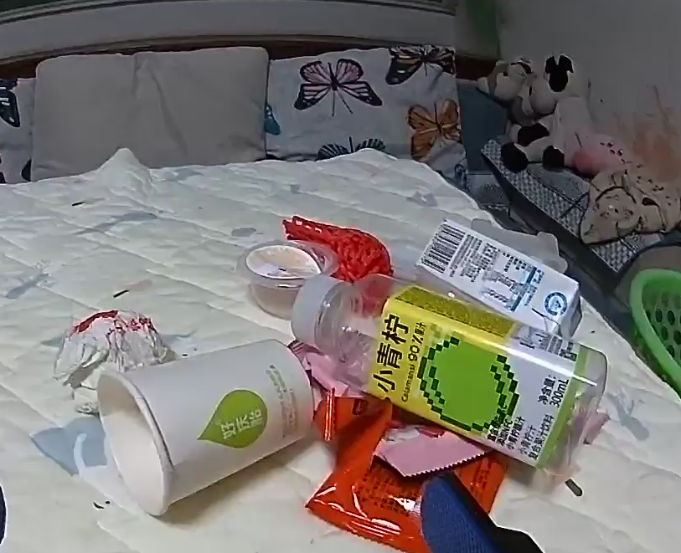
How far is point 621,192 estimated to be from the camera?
42.69 inches

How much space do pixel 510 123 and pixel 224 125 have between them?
2.891ft

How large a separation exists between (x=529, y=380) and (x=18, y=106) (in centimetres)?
129.0

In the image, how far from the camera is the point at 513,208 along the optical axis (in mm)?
1489

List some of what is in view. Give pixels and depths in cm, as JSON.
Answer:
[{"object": "white-blue carton", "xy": [503, 275], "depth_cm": 31.5}, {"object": "orange wrapper", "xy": [386, 493], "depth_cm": 21.8}, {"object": "yellow-green label", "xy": [461, 376], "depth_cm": 22.9}, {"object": "tipped white paper cup", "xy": [210, 417], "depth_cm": 19.0}, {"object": "small lidded tub", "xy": [286, 275], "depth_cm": 33.0}]

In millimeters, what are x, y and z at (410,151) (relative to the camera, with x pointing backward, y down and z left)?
(-1316, -322, -192)

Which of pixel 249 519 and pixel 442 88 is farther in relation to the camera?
pixel 442 88

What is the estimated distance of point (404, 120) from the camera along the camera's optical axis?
1301 millimetres

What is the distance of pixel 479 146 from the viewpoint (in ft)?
4.958

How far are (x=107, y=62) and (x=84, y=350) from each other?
3.736 ft

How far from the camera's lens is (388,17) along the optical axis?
1.997 m

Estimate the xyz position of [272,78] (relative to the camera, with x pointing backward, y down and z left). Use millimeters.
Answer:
(-1221, -497, 147)

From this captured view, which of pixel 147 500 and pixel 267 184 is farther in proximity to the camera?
pixel 267 184

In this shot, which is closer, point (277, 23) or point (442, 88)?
point (442, 88)

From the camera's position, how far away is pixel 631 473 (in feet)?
0.833

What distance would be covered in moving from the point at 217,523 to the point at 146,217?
0.357 meters

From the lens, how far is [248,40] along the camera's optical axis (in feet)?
5.366

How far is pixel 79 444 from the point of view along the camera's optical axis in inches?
9.06
